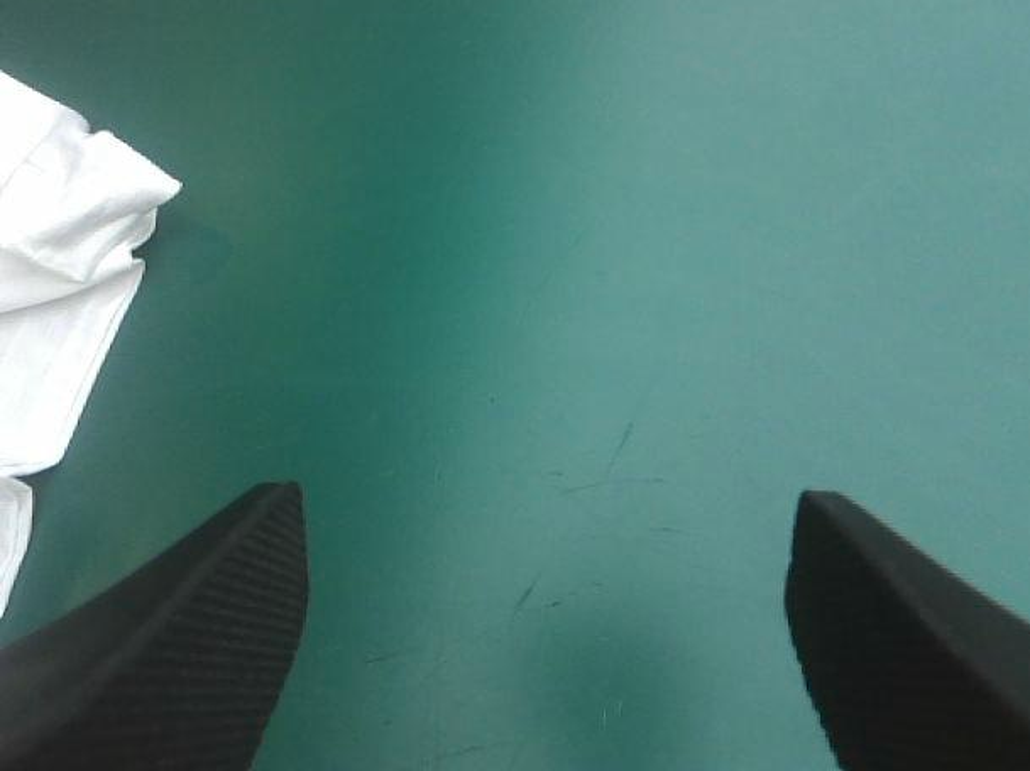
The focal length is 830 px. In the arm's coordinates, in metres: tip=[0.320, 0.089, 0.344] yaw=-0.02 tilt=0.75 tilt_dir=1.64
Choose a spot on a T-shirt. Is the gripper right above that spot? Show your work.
T-shirt: pixel (60, 230)
Where the gripper would land: (584, 625)
Gap right in the image ≈ -0.246 m
Gap up in the image ≈ 0.172 m
Image right, in the arm's axes = (cos(yaw), sin(yaw)) = (cos(-0.02), sin(-0.02)) = (1.000, -0.020)
Image up, in the arm's axes = (-sin(yaw), cos(yaw)) = (0.020, 1.000)
Move = gap right * image right + gap up * image up = -0.246 * (1.000, -0.020) + 0.172 * (0.020, 1.000) = (-0.243, 0.177) m
Goal = tip + move = (0.320, 0.089) + (-0.243, 0.177) = (0.077, 0.266) m
Distance to move = sqrt((-0.243)^2 + 0.177^2) = 0.301 m
Lined up (within 0.02 m)? 0.301 >= 0.02, so no
